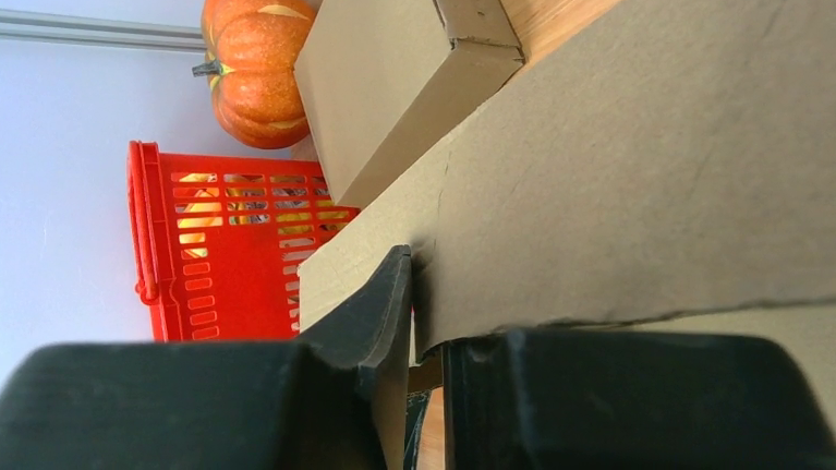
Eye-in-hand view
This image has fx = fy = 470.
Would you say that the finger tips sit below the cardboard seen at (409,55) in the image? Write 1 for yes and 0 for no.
1
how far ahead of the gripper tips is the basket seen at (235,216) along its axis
9 in
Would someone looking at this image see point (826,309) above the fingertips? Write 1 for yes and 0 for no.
0
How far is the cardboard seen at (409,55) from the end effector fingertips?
9 in
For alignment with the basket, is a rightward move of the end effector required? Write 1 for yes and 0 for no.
0
